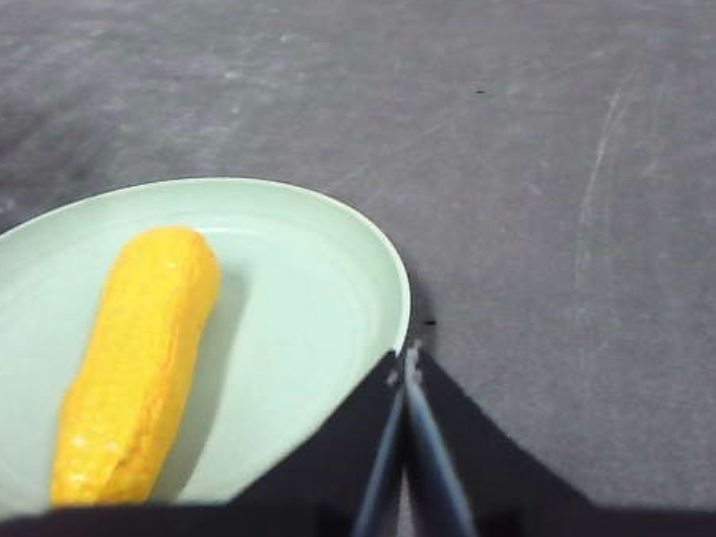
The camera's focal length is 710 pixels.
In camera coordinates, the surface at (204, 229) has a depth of 359mm.
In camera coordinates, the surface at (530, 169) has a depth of 404mm.
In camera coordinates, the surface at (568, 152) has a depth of 418mm.
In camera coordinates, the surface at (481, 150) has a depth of 426mm.
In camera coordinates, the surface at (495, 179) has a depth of 399mm.
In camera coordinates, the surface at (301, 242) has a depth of 344mm.
